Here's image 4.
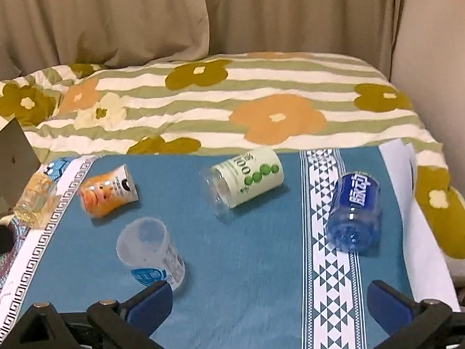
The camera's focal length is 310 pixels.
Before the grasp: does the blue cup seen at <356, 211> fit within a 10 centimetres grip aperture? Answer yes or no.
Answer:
Yes.
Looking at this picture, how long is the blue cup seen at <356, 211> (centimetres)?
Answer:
10 centimetres.
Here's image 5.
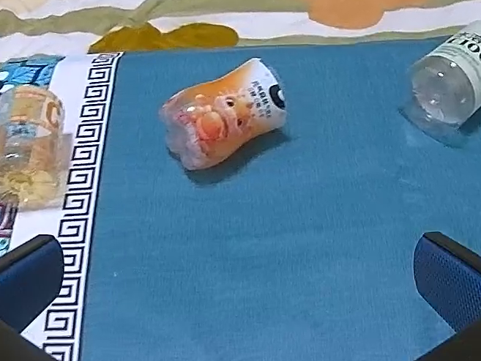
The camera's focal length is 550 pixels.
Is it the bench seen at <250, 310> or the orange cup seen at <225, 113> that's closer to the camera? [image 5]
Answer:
The bench.
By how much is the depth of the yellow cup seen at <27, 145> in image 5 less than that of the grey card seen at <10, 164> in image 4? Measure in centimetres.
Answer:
30 centimetres.
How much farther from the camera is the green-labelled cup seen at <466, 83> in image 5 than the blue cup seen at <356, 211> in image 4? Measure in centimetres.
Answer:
6 centimetres.
